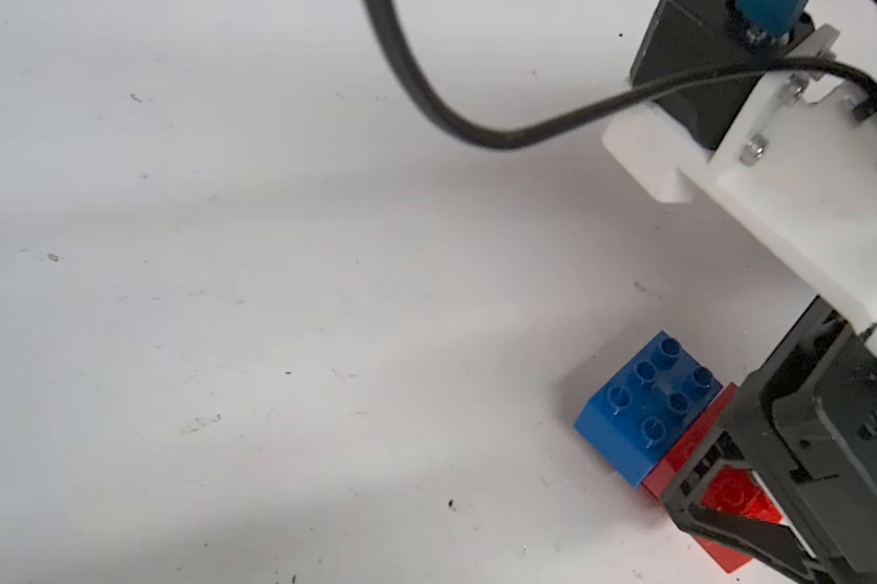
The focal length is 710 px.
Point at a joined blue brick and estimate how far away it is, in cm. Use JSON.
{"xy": [638, 414], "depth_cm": 26.9}
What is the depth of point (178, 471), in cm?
24.1
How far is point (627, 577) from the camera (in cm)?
26.6
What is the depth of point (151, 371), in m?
0.255
